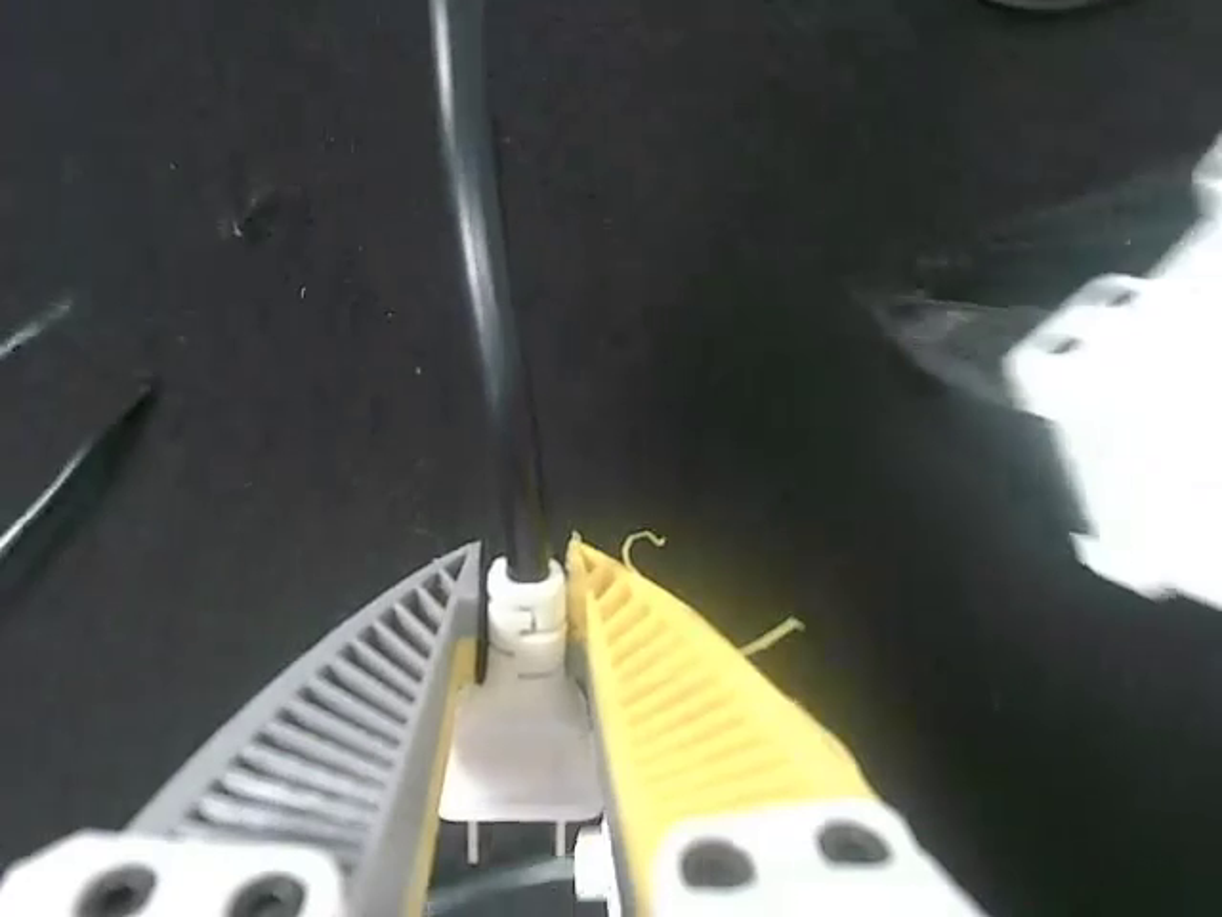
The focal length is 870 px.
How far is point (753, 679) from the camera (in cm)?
10.3
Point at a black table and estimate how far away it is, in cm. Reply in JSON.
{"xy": [802, 251], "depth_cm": 23.1}
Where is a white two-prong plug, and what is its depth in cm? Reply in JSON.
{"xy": [520, 734], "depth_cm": 12.6}
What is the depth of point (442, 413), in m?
0.23
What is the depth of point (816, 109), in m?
0.24
